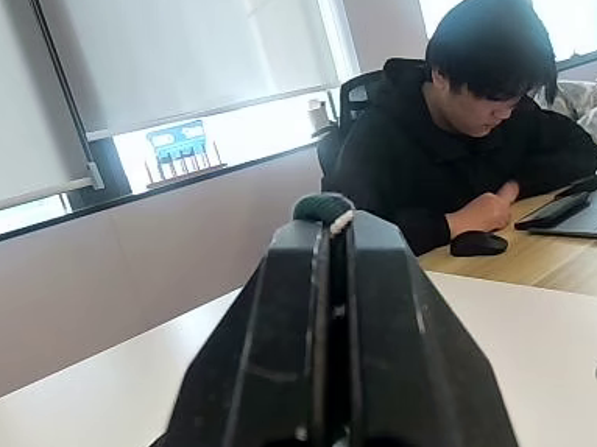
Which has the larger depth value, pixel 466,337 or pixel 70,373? pixel 70,373
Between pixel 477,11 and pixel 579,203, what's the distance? 413 mm
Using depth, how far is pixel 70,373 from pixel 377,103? 774 mm
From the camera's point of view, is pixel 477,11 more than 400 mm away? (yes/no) yes
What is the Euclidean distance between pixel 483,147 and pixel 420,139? 154 mm
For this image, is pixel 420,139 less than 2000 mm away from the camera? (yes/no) yes
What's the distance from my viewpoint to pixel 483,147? 988 mm
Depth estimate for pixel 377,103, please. 1003 mm
